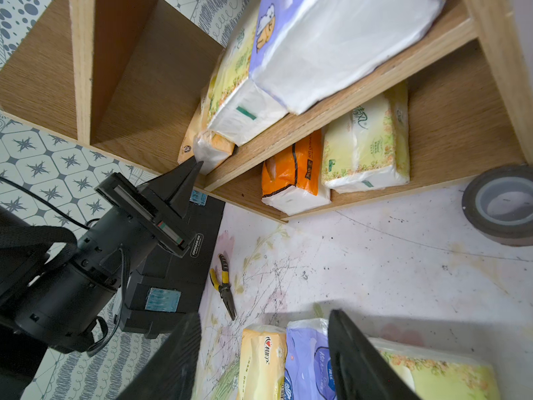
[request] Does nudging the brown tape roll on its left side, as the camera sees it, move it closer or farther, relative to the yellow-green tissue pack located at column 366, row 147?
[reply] farther
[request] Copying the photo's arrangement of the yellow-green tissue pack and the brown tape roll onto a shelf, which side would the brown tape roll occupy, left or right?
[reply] right
